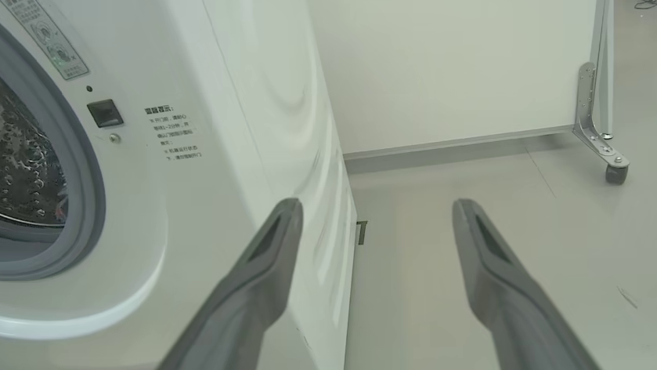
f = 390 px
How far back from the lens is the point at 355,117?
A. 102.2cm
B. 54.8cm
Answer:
A.
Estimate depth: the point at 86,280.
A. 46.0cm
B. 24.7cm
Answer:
A.
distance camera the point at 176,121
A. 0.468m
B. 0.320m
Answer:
B.
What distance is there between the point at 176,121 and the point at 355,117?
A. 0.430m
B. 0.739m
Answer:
B.
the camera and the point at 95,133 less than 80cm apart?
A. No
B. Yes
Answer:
B.
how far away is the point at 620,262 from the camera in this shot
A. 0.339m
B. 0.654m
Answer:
B.
